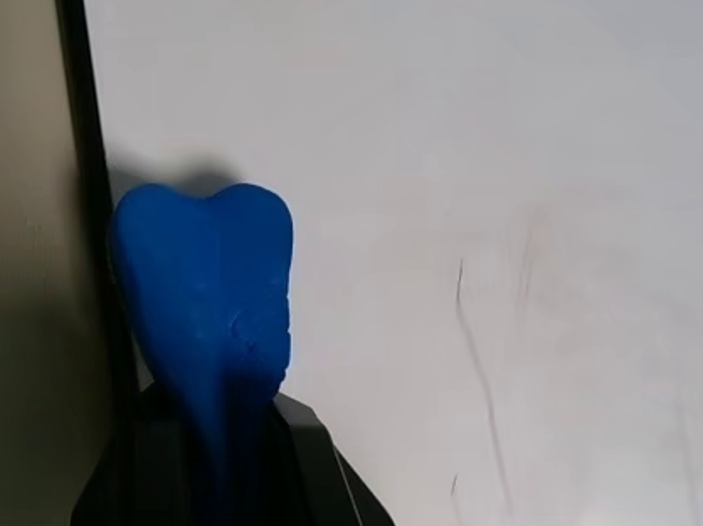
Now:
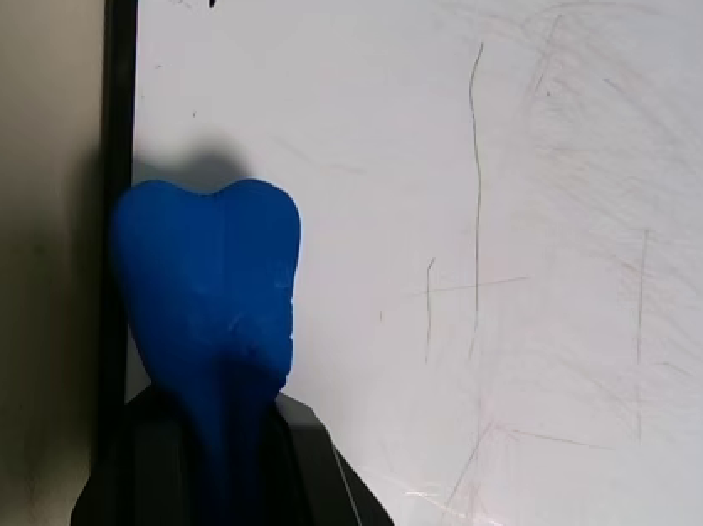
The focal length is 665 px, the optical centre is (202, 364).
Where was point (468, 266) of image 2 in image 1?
[494, 464]
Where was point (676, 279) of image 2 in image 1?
out of view
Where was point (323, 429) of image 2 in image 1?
on the gripper
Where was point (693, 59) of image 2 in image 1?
[677, 232]
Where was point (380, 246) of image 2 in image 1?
[404, 460]
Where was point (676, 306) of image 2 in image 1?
out of view
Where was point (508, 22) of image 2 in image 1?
[487, 235]
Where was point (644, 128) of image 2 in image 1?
[644, 303]
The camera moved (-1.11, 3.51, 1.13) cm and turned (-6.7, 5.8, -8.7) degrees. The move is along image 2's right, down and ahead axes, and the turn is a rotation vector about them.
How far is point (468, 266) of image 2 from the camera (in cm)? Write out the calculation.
In image 1: (494, 464)
Lens distortion: small
Corrected for the turn = (494, 464) rotated by (6.7, -5.8, 8.7) degrees = (402, 419)
Disparity in y = 419 − 266 = 153 px
Pixels from centre = 419 − 364 = 55 px
Depth = (focal length × move down − pixels from centre × move ahead) ÷ disparity = (665 × 3.51 − 55 × 1.13) ÷ 153 = (2334.15 − 62.15) ÷ 153 = 2272 ÷ 153 = 14.8 cm
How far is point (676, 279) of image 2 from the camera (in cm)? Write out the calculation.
In image 1: out of view, so can't triangulate
Estimated depth ≈ 15.3 cm
